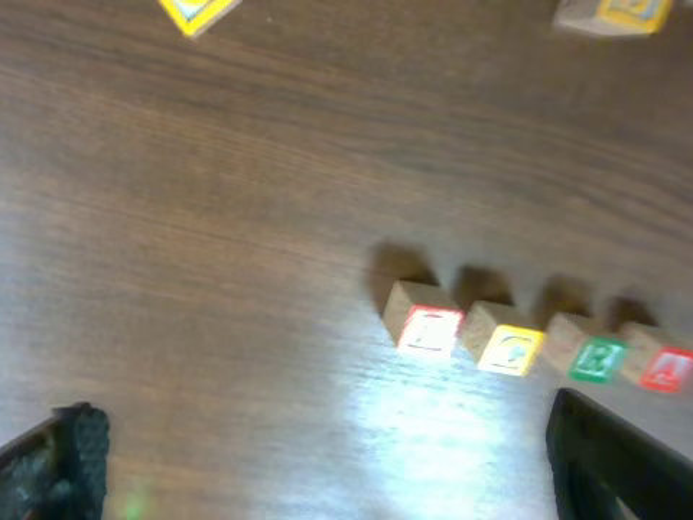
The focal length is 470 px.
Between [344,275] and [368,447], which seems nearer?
[344,275]

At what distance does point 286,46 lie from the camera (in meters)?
0.214

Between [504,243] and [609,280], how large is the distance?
8.1 centimetres

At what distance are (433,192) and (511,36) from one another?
0.275ft

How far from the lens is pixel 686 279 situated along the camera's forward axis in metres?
0.316

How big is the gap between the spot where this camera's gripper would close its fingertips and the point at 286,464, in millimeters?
244

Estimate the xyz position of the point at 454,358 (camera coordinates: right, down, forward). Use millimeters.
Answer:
(68, 63, 305)

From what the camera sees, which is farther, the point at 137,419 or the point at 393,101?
the point at 137,419

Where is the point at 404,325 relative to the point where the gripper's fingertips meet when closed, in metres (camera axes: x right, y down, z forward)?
(0.039, 0.001, 0.159)

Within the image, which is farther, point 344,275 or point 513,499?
point 513,499

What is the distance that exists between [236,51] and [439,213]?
134mm

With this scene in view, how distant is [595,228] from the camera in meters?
0.287

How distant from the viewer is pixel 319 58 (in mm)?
219

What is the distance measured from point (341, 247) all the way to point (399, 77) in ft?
0.301

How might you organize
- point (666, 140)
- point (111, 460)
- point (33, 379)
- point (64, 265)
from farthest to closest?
point (666, 140), point (33, 379), point (64, 265), point (111, 460)

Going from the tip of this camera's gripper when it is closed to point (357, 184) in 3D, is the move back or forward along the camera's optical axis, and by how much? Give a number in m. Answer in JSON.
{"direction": "forward", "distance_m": 0.152}

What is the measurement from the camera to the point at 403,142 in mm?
243

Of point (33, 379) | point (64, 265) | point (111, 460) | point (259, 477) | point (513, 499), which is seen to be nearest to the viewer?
point (111, 460)

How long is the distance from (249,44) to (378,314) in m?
0.161

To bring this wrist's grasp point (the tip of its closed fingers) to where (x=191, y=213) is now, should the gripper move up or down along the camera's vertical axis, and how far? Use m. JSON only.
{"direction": "up", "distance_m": 0.058}

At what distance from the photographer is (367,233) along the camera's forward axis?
0.259 meters

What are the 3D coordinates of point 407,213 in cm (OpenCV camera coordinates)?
(3.3, -2.6, 25.9)

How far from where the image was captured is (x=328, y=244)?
257 mm

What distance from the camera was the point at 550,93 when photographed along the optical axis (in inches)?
9.81

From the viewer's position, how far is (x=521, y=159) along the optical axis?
0.855 ft

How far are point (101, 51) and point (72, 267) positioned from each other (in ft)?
0.353

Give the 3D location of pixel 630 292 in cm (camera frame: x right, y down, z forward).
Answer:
(18.1, 2.1, 31.1)
